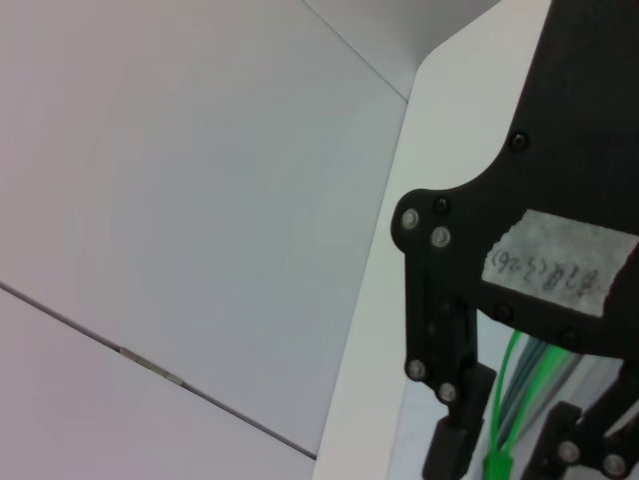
[request] How far does the point at (415, 409) sit from the point at (73, 220)? Measure in centimetres.
[reply] 25.1 centimeters
[request] How far does the point at (335, 59) sit from the point at (347, 132)? Measure in centimetres.
[reply] 9.4 centimeters
[request] How far does the point at (202, 38) sit from the point at (243, 145)? Measure in centimetres.
[reply] 10.4 centimeters
[request] Say the depth of the point at (365, 404). Measure in centimetres.
[reply] 43.0 centimeters
[request] What depth would a depth sensor at the camera report for the point at (335, 59)? Measure in centimetres.
[reply] 65.3 centimeters
[request] Estimate the camera's range to the point at (202, 38). Measure in centimetres.
[reply] 53.5 centimeters
[request] Depth to the point at (347, 132), please. Measure in centimetres.
[reply] 61.4 centimeters
